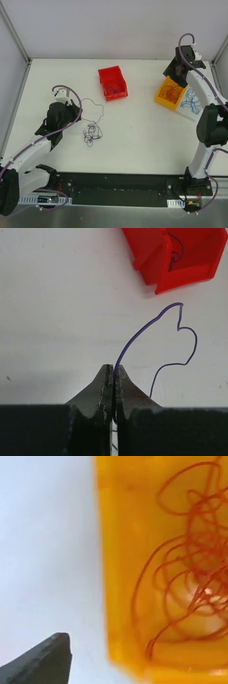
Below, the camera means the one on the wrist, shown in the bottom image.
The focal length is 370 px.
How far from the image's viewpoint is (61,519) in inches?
12.12

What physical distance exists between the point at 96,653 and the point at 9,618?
0.086 meters

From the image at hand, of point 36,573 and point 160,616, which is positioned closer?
point 160,616

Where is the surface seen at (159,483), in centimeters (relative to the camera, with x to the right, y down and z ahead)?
(3.3, -6.2, 27.0)

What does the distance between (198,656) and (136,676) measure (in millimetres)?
48

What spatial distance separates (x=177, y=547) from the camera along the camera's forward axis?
0.895 feet

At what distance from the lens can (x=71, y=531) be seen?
306mm

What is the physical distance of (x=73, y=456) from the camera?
29.6 cm

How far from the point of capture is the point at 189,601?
277 mm

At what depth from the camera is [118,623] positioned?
0.717ft

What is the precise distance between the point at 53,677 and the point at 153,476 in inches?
7.26

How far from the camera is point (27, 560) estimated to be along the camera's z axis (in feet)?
1.065

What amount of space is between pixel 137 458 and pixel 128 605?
0.094m

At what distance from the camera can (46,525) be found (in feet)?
1.028

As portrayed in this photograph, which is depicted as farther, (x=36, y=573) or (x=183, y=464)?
(x=36, y=573)

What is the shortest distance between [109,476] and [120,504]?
19mm

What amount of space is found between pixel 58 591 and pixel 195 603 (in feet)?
0.381

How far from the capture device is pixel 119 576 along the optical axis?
21.4cm

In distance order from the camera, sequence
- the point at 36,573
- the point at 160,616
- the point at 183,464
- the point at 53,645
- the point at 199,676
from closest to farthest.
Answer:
the point at 53,645, the point at 199,676, the point at 183,464, the point at 160,616, the point at 36,573

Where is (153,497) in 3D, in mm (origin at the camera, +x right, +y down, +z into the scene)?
(29, -53, 273)

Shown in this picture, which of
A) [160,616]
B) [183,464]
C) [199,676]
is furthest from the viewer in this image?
[160,616]

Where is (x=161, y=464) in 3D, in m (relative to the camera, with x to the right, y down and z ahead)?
(0.034, -0.075, 0.268)
